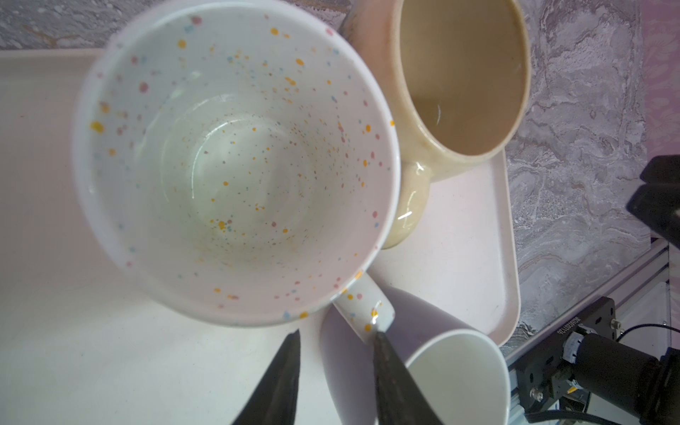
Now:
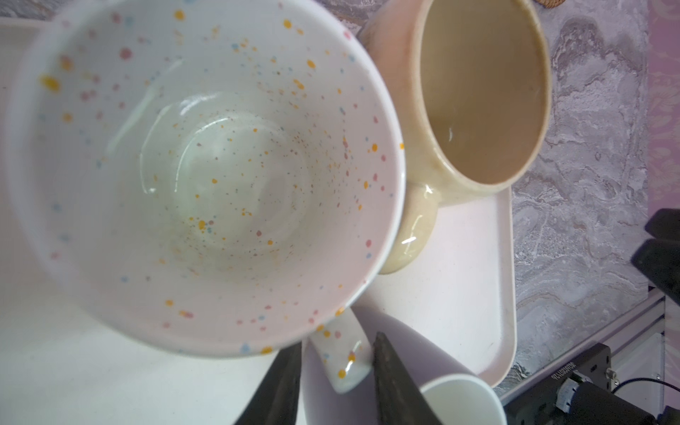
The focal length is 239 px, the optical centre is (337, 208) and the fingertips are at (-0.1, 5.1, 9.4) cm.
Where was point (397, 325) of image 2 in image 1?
[405, 296]
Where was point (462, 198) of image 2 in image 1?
[452, 171]
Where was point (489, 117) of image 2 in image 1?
[474, 91]
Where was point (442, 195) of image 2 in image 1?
[433, 170]
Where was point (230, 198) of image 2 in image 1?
[243, 197]
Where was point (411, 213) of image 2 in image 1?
[405, 189]
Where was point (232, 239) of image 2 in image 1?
[250, 234]
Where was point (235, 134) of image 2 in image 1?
[236, 136]
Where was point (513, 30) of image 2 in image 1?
[488, 5]
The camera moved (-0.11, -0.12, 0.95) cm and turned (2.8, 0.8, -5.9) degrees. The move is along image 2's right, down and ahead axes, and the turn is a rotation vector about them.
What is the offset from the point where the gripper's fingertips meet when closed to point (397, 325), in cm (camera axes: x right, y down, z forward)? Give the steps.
In image 1: (405, 296)
Lens distortion: small
With the camera's turn undone = (405, 296) rotated by (-2.8, -0.8, 5.9) degrees = (393, 316)
Disparity in y = 316 - 325 = -9 px, too small to triangulate
Estimated depth ≈ 14.2 cm
Right of the camera ≈ 3.6 cm
Down from the camera ≈ 6.5 cm
From the fingertips = (right, down, depth) - fingertips = (3.6, 6.5, 14.2) - (-0.1, 5.1, 9.4) = (3.7, 1.4, 4.8) cm
Would the fingertips close on that exact spot? no
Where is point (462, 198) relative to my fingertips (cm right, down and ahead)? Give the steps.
In image 1: (452, 171)
Lens distortion: small
With the camera's turn undone = (452, 171) rotated by (-2.8, -0.8, 5.9) degrees = (450, 195)
Disparity in x = 450 - 462 = -12 px
Pixels from centre = 450 - 337 = 113 px
Depth = (focal length × move right - pixels from centre × move ahead) / disparity = (239 × (-0.11) - 113 × 0.95) / (-12) = (-26.29 - 107.35) / (-12) = -133.64 / (-12) = 11.1 cm
Right of the camera = (x - centre x) × depth / focal length = (462 - 337) × 11.1 / 239 = 5.8 cm
Down from the camera = (y - centre y) × depth / focal length = (198 - 208) × 11.1 / 239 = -0.5 cm
From the fingertips = (right, down, depth) - fingertips = (5.8, -0.5, 11.1) - (-0.1, 5.1, 9.4) = (5.9, -5.6, 1.7) cm
Would the fingertips close on that exact spot? no
